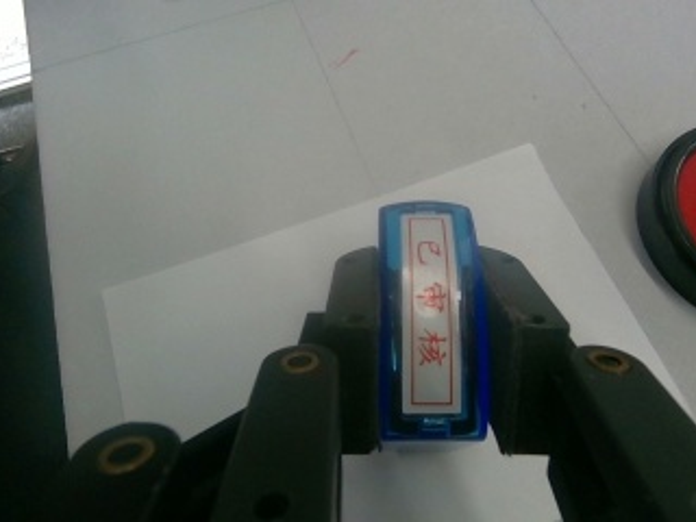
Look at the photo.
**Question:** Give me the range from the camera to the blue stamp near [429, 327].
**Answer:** 8.5 cm

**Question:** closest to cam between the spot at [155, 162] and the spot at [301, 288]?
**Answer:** the spot at [301, 288]

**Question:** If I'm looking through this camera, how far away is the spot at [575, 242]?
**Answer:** 14.6 cm

